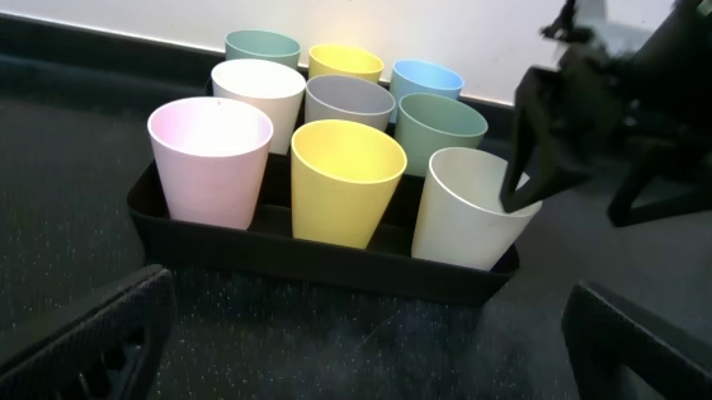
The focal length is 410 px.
Input: If you tore the picture into two strips with a vertical tear separating the yellow plastic cup near [349, 159] from the white cup near [467, 230], which strip would the yellow plastic cup near [349, 159] be on, the left or right strip?
Options: right | left
Output: left
Input: Seen from the camera, is the motion right or left when the hand shifts sideways from where the yellow plastic cup near [349, 159] is to where the pink cup near [211, 131] is?
Options: left | right
Output: left
Input: In the camera image, which one lacks the other on its right side: the pink cup near [211, 131] or the white cup near [467, 230]?
Options: the white cup | the pink cup
Output: the white cup
Input: If the picture were mirrored top-to-bottom, would the pink cup near [211, 131] then sit nearer the bottom edge than the white cup near [467, 230]?
Options: yes | no
Output: yes
